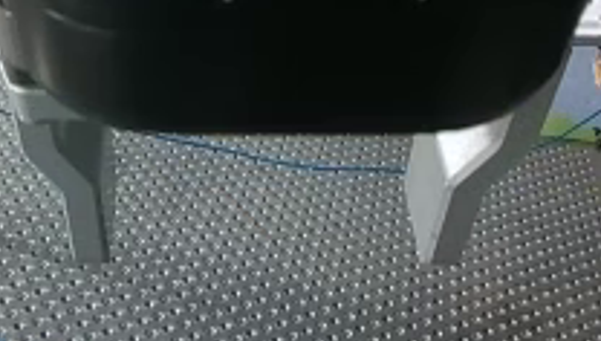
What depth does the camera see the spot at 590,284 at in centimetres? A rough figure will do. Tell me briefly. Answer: Somewhere near 81 centimetres.
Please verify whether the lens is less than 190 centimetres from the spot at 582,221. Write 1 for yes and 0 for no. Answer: 1
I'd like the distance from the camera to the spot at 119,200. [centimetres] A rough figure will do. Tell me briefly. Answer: Looks like 75 centimetres.
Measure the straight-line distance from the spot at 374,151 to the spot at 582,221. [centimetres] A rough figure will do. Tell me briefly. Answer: About 21 centimetres, straight-line.
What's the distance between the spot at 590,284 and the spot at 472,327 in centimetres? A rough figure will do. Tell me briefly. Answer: Approximately 15 centimetres.
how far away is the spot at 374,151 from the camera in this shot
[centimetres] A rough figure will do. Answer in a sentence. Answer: Its depth is about 92 centimetres.
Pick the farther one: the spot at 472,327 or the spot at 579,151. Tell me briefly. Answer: The spot at 579,151, I'd say.
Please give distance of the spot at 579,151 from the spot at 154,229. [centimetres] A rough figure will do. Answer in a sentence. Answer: It comes to 53 centimetres.
